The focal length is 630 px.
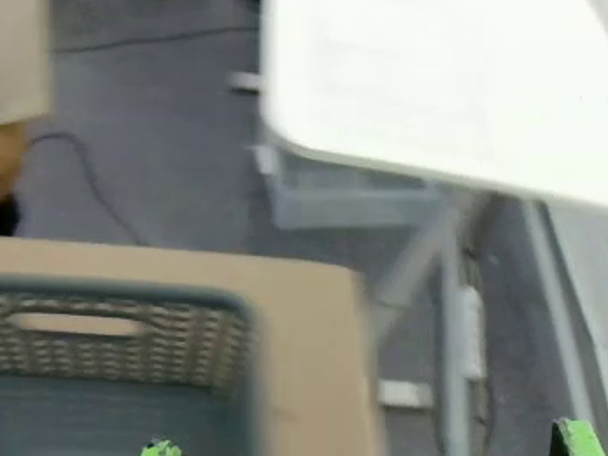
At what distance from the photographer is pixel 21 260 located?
19.30 inches

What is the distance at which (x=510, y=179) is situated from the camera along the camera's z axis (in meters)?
0.698

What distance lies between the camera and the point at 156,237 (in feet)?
5.330

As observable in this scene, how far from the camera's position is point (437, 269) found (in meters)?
1.773

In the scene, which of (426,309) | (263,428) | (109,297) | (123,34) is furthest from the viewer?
(123,34)

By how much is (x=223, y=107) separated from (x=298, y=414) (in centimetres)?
159.7

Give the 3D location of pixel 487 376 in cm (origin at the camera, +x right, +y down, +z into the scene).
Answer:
(48.1, 38.6, 159.1)

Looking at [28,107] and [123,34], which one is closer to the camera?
[28,107]

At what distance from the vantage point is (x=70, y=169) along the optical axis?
5.548 ft

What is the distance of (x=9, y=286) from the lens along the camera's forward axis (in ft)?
1.146

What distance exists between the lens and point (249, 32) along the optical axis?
2214mm

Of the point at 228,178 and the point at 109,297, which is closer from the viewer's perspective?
the point at 109,297

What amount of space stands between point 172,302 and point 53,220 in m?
1.346

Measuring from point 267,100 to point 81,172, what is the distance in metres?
1.159

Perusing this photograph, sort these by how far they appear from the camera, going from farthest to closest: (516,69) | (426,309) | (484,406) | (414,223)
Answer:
(414,223)
(426,309)
(484,406)
(516,69)

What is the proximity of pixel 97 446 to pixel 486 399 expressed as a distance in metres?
1.309

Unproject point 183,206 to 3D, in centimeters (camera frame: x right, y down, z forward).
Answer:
(-32.6, -6.2, 170.1)

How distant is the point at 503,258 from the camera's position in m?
1.848

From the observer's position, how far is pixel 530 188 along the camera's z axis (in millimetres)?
701

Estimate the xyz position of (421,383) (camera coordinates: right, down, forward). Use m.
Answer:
(0.291, 0.386, 1.540)

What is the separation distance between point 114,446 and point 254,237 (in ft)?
4.204

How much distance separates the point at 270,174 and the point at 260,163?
66 mm

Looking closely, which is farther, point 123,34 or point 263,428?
point 123,34
